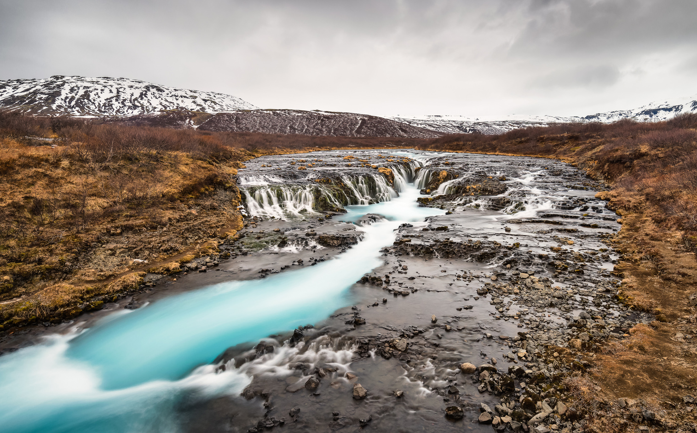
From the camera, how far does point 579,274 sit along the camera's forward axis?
900cm

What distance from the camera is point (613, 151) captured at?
25.0 metres

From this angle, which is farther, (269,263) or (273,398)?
(269,263)

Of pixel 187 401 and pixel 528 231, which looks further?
pixel 528 231

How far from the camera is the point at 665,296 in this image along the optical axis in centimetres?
702

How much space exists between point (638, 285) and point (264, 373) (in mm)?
9626

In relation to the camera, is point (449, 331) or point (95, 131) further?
point (95, 131)

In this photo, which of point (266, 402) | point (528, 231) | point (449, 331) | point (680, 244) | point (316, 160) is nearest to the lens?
point (266, 402)

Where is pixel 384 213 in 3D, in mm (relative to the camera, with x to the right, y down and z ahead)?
(2333, -221, 19399)

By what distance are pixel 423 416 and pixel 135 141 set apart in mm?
22433

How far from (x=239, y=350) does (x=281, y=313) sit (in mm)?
1755

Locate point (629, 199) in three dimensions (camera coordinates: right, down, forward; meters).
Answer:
(14.58, -0.91, 15.08)

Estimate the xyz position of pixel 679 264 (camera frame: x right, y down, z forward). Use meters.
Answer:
(9.18, 1.31, 8.04)

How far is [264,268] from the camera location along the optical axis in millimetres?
11813

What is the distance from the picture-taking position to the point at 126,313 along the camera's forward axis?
9.21 meters

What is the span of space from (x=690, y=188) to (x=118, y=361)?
20667mm

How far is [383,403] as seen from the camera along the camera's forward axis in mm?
5460

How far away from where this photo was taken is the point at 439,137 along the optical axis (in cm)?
6887

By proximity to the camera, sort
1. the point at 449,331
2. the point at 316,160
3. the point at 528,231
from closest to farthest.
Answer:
1. the point at 449,331
2. the point at 528,231
3. the point at 316,160

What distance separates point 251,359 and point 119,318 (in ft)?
14.9

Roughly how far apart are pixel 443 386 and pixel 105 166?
709 inches

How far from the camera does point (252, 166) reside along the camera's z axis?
96.9 ft

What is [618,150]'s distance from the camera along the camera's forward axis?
2432 cm
